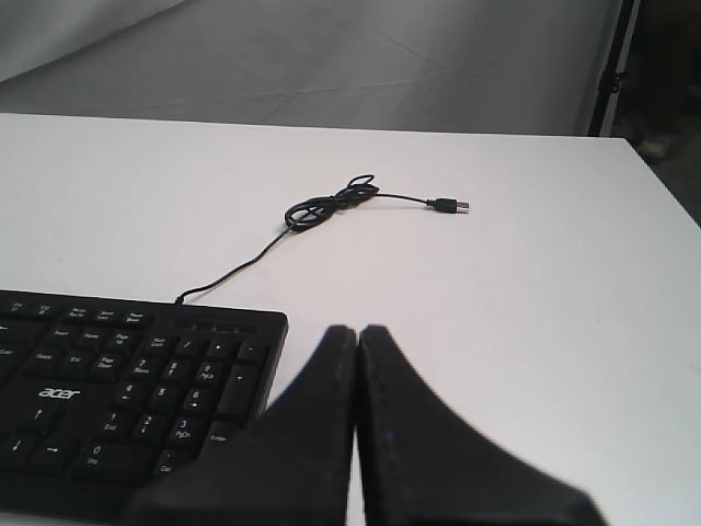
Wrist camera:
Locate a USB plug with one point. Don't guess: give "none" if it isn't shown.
(449, 205)
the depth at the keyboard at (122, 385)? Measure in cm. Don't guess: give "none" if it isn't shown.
30.4 centimeters
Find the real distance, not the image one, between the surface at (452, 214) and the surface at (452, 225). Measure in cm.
2.1 centimeters
